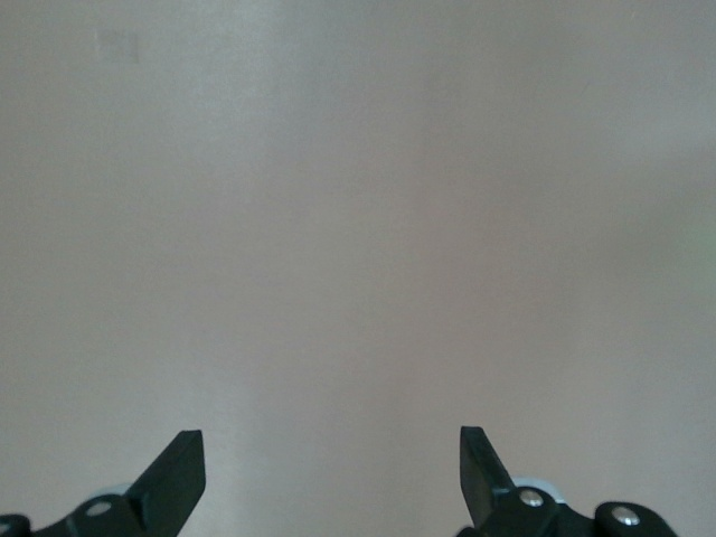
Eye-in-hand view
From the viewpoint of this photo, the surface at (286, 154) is 37.0 cm away.
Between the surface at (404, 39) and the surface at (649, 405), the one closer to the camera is the surface at (404, 39).
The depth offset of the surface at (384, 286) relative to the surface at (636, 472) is -7.4 cm.
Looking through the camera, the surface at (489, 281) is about 41.8 cm away.
